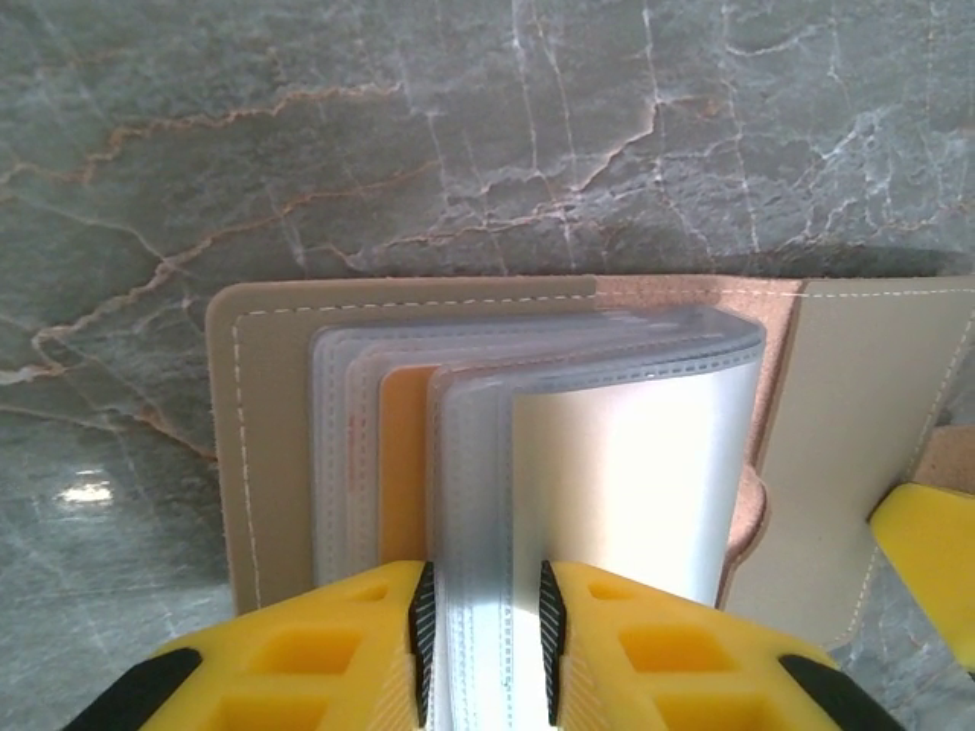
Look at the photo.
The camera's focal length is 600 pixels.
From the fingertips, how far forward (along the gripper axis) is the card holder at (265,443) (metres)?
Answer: about 0.007 metres
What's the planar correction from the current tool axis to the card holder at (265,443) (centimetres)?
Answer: 3.4 centimetres to the left, 2.2 centimetres up
